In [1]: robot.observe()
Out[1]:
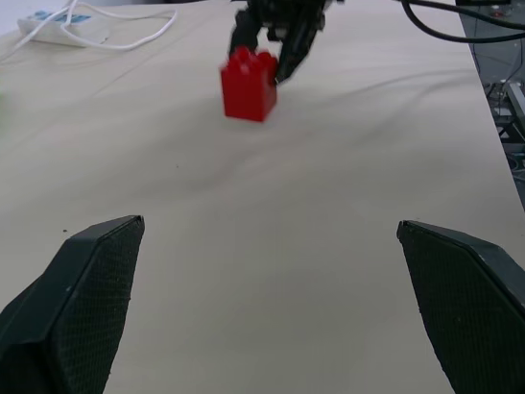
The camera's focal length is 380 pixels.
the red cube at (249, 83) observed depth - 335 millimeters
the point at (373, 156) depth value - 293 millimeters
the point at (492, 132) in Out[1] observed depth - 310 millimeters
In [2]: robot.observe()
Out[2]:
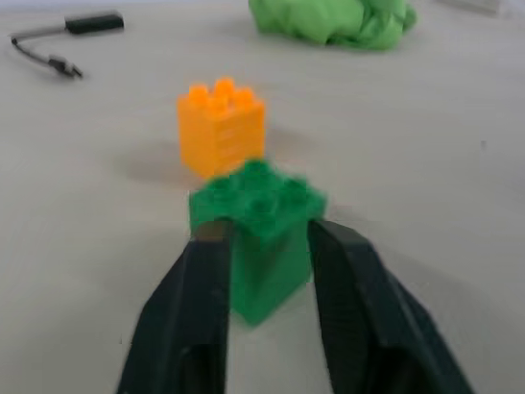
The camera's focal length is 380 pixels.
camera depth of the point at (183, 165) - 207 millimeters
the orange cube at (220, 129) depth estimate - 174 millimeters
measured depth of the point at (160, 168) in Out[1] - 304 millimeters
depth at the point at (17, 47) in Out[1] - 612 millimeters
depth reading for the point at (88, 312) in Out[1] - 65 millimeters
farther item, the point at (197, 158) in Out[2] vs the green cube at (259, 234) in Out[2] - The point at (197, 158) in Out[2]
